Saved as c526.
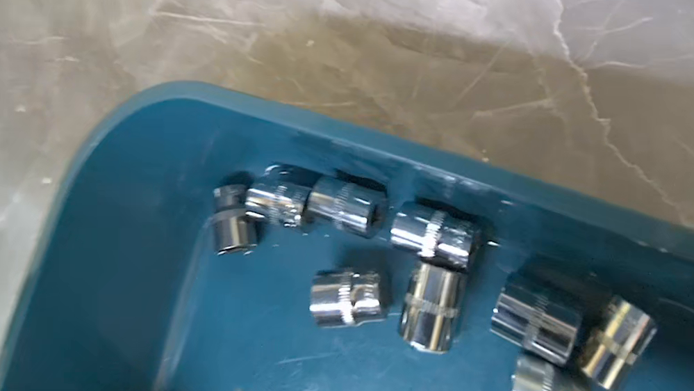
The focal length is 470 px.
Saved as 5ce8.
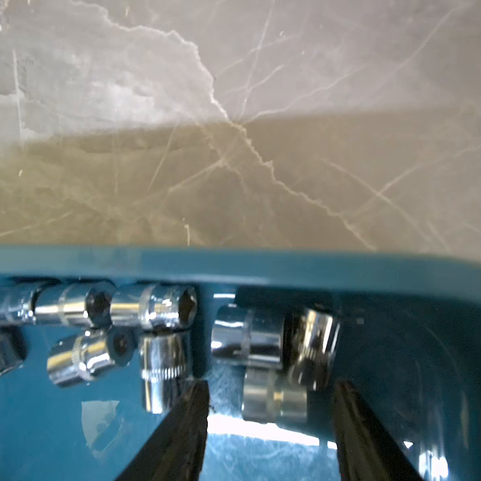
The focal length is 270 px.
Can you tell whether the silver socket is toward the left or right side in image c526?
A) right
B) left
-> A) right
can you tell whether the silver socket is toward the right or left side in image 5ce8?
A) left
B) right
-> A) left
